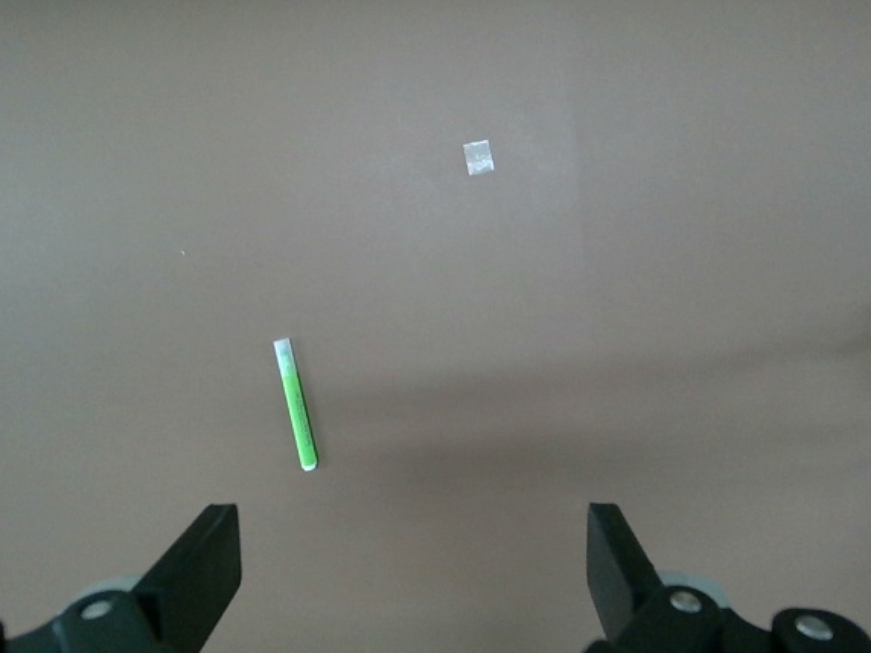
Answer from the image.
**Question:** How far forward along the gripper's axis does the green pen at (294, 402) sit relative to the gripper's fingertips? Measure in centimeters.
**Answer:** 40.4 centimeters more.

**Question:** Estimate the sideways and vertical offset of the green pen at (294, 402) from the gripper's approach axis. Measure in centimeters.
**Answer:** Shift 14.4 centimeters left and 7.9 centimeters down.

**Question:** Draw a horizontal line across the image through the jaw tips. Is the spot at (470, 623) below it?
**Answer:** Yes.

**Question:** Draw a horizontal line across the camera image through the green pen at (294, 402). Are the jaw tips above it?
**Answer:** No.

